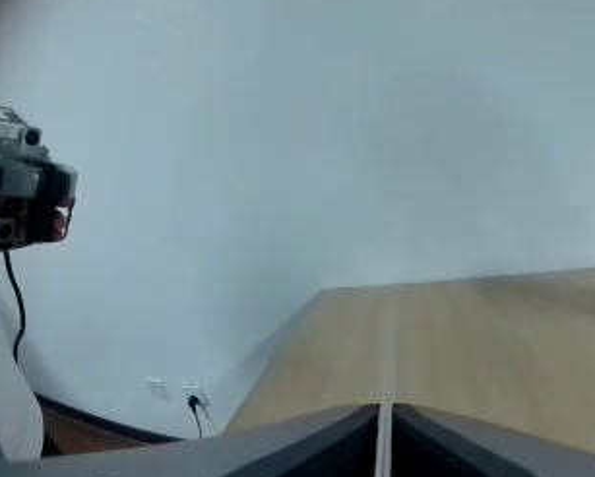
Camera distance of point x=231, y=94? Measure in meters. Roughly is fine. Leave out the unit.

0.71

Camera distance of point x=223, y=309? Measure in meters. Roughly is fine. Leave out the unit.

0.85

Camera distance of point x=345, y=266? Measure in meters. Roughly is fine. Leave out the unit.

0.69

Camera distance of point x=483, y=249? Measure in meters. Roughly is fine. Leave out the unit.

0.56

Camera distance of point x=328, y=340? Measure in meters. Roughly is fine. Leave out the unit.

0.49

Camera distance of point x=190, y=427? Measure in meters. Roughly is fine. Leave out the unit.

1.08

